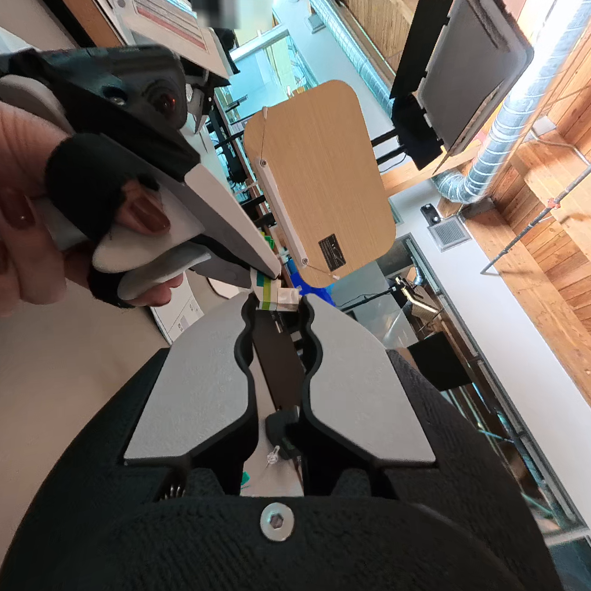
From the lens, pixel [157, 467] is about 58 millimeters away.
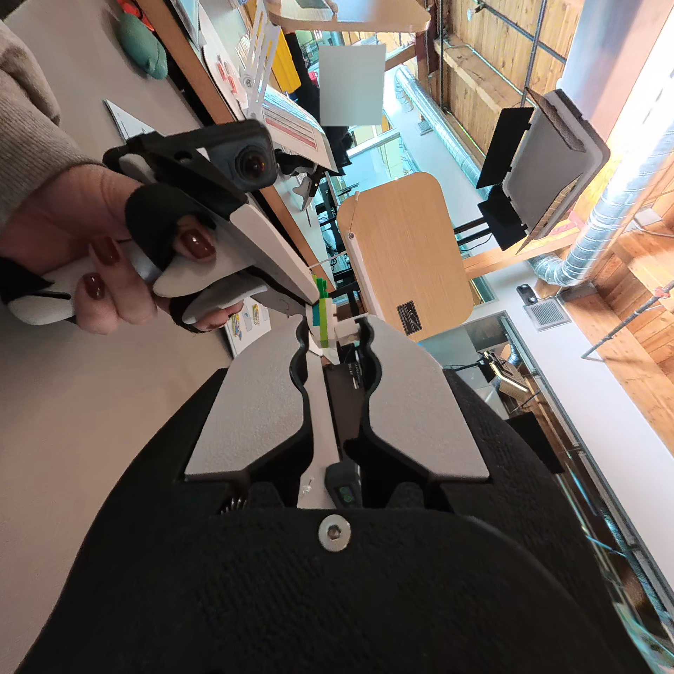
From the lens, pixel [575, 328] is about 3591 millimeters away.
